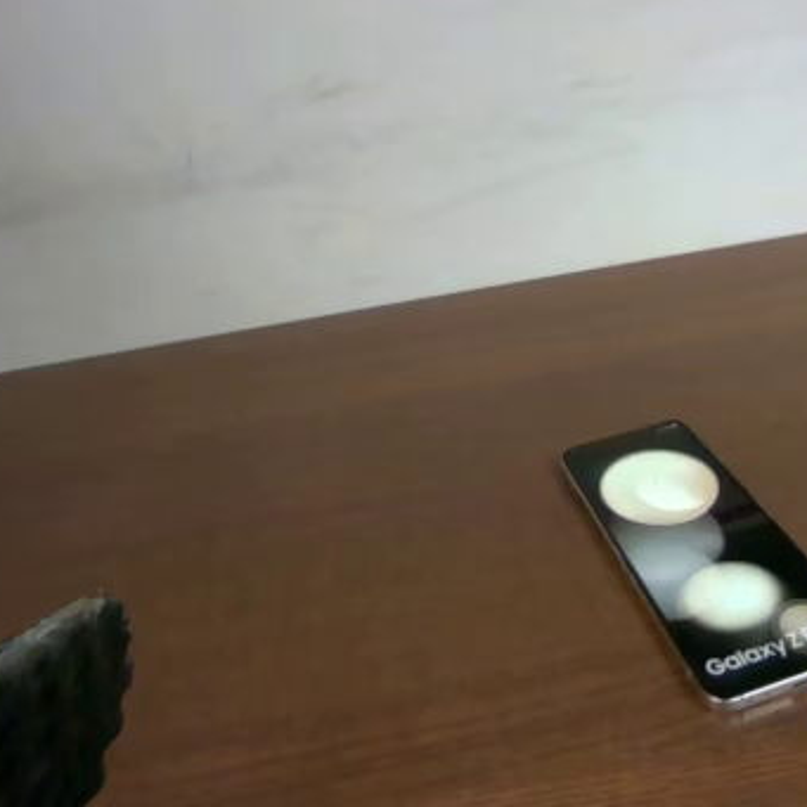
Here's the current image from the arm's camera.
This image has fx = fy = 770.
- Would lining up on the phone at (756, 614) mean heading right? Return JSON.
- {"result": true}
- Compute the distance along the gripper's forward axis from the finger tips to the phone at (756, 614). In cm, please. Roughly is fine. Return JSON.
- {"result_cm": 16}
